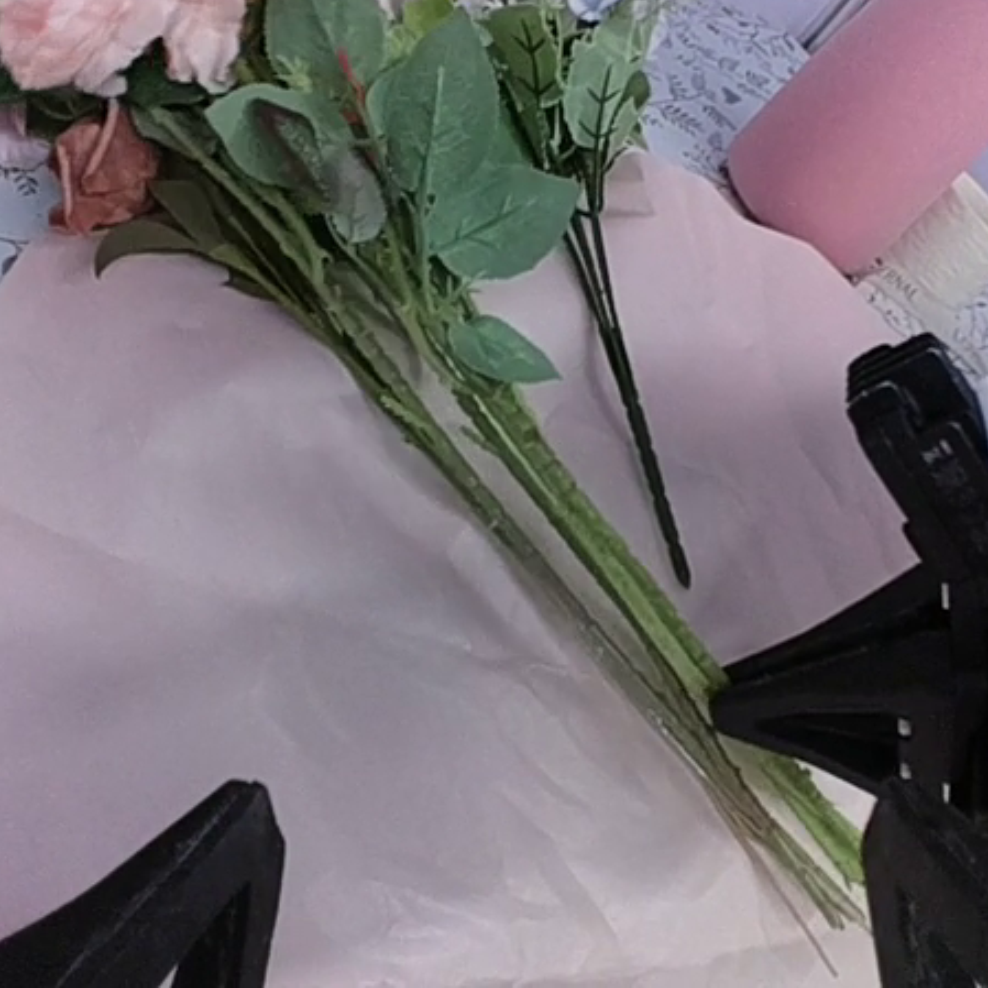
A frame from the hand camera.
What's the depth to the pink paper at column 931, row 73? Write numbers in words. Thirty-four centimetres
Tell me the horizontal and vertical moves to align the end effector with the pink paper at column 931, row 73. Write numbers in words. Right nineteen centimetres; up thirteen centimetres
